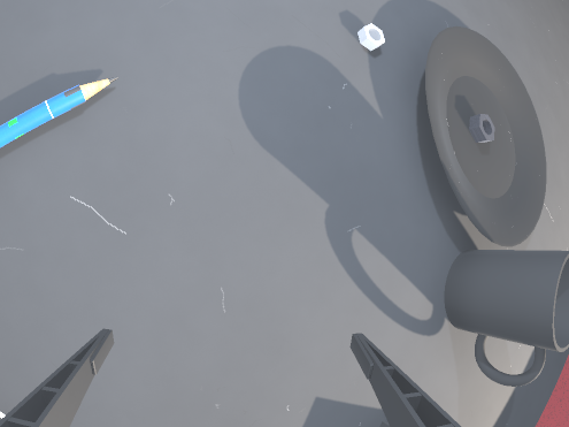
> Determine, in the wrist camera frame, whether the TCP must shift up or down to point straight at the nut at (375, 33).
Up.
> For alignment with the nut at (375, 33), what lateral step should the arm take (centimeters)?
Right: 11.6 cm.
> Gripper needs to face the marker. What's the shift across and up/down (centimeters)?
Left: 11.9 cm, up: 8.8 cm.
